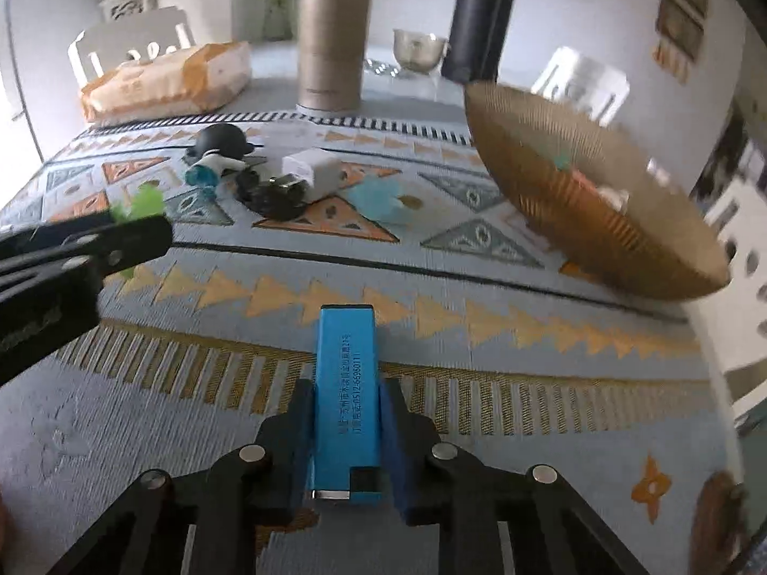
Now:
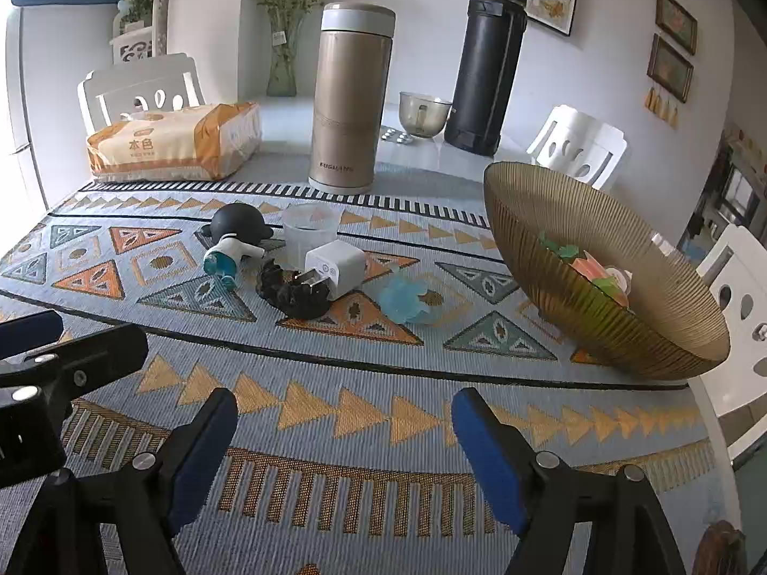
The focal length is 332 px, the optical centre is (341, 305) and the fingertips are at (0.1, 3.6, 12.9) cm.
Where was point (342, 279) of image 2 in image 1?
[317, 181]
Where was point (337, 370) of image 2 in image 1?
[309, 264]
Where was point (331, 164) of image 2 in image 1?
[315, 89]
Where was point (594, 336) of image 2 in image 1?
[580, 240]
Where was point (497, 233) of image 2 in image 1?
[480, 144]
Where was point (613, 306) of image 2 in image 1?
[605, 210]
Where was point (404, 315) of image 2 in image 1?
[379, 212]
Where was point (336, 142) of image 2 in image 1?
[319, 68]
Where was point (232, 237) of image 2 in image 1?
[214, 152]
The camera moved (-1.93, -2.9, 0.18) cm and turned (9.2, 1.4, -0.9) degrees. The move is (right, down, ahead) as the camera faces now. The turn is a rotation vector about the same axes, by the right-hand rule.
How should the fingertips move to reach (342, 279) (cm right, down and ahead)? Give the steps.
Same point in image 1: (317, 181)
Lens distortion: too large to triangulate
Depth ≈ 19.8 cm
Right of the camera = (x - centre x) · depth / focal length = (342 - 341) · 19.8 / 332 = 0.1 cm
Down from the camera = (y - centre y) · depth / focal length = (279 - 305) · 19.8 / 332 = -1.6 cm
Offset = (right, down, depth) - fingertips = (0.1, -1.6, 19.8) - (0.1, 3.6, 12.9) = (0.0, -5.2, 6.9) cm
Is that point where the fingertips would close? no
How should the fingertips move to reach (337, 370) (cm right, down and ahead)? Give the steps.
Same point in image 1: (309, 264)
Lens distortion: small
Without the rotation = (309, 264) rotated by (-9.2, -1.4, 0.9) degrees = (301, 317)
Parallax in y = 317 - 370 = -53 px
Pixels from centre = 317 - 305 = 12 px
Depth = (focal length · move down - pixels from centre · move ahead) / parallax = (332 · (-2.9) - 12 · 0.18) / (-53) = (-962.8 - 2.16) / (-53) = -964.96 / (-53) = 18.2 cm
Right of the camera = (x - centre x) · depth / focal length = (337 - 341) · 18.2 / 332 = -0.2 cm
Down from the camera = (y - centre y) · depth / focal length = (370 - 305) · 18.2 / 332 = 3.6 cm
Offset = (right, down, depth) - fingertips = (-0.2, 3.6, 18.2) - (0.1, 3.6, 12.9) = (-0.3, 0.0, 5.3) cm
Is that point where the fingertips would close? no
